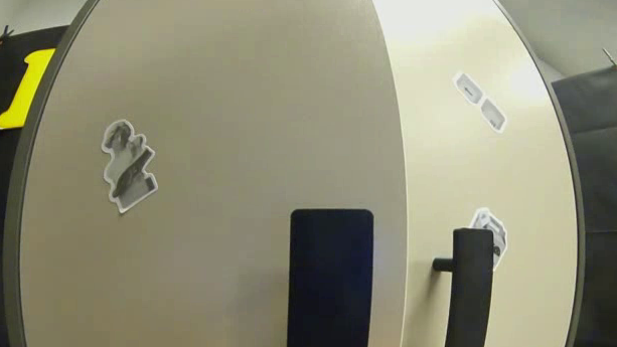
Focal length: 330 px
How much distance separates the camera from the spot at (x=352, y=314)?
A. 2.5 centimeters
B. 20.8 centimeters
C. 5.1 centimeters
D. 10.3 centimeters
D
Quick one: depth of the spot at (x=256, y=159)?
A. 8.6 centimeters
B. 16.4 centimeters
B
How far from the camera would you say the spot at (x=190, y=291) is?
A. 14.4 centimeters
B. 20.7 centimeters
A
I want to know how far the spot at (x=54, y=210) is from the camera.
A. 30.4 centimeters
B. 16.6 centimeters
B
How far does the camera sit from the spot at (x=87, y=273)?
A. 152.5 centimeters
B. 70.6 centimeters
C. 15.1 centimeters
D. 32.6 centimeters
C
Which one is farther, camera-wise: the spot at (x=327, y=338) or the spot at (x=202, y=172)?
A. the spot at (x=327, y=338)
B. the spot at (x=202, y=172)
B
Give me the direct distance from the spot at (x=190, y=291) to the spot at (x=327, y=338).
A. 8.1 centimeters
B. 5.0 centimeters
A
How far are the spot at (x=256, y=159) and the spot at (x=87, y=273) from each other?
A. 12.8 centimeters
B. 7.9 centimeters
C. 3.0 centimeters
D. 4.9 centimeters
A
